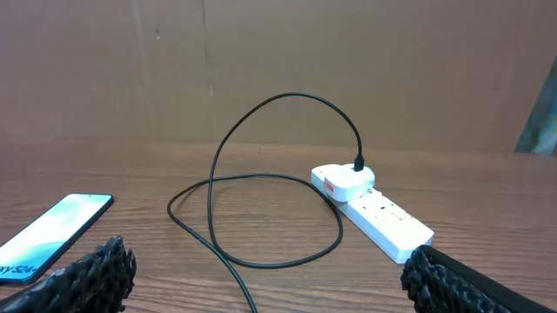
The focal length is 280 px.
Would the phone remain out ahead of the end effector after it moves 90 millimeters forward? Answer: yes
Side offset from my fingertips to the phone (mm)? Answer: 287 left
